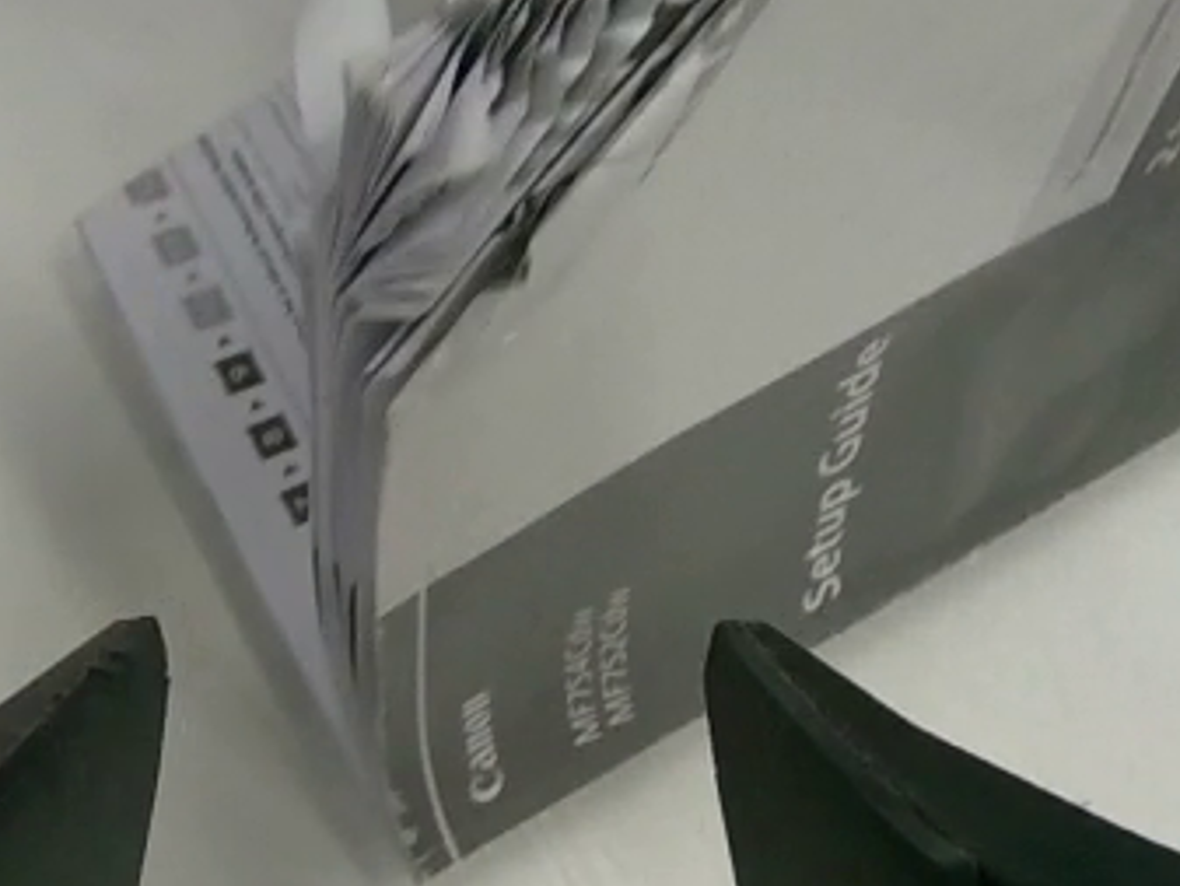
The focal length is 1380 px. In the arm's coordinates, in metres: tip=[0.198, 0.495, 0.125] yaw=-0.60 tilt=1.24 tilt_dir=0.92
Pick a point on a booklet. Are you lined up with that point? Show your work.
Booklet: pixel (695, 260)
Where the gripper would land, going straight down: (341, 824)
Error right in the picture ≈ 0.033 m
Error up in the picture ≈ 0.051 m
Picture right, in the arm's axes = (cos(yaw), sin(yaw)) = (cos(-0.60), sin(-0.60)) = (0.825, -0.565)
Picture up, in the arm's axes = (-sin(yaw), cos(yaw)) = (0.565, 0.825)
Move = error right * picture right + error up * picture up = 0.033 * (0.825, -0.565) + 0.051 * (0.565, 0.825) = (0.056, 0.023) m
New position = tip + move = (0.198, 0.495) + (0.056, 0.023) = (0.254, 0.518) m
Length of the move = sqrt(0.056^2 + 0.023^2) = 0.061 m
Lined up (within 0.02 m)? 0.061 >= 0.02, so no
